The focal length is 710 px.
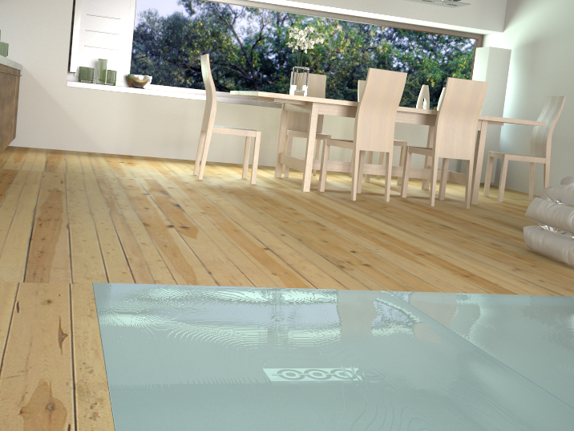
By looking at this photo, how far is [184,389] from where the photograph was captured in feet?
5.37

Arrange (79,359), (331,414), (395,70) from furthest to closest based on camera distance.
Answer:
(395,70)
(79,359)
(331,414)

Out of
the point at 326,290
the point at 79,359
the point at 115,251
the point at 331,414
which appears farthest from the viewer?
the point at 115,251

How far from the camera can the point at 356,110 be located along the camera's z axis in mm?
5711

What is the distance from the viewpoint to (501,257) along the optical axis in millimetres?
3761

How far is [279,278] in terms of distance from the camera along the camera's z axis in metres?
2.76

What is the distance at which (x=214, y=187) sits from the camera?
5.37 meters

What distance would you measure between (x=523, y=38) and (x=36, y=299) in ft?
23.2

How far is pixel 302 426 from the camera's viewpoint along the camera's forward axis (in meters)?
1.52

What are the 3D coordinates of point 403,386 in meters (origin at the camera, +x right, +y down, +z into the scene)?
(0.29, 0.42, 1.81)

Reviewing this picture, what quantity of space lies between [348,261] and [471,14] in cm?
583

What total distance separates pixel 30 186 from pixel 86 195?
0.41 metres

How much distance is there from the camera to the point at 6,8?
21.8 feet

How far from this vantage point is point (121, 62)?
7.41 meters

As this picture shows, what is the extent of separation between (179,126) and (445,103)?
9.75ft

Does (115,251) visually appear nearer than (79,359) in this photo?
No

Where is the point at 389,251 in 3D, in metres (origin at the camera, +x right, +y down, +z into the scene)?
(0.51, 0.18, 3.57)

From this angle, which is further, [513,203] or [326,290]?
[513,203]

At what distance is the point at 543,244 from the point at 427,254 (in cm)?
69

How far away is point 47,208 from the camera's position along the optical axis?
3719 mm

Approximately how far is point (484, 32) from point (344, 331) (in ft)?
23.3

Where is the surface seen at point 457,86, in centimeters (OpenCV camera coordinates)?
(133, -101, 552)

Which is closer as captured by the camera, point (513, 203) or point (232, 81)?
point (513, 203)
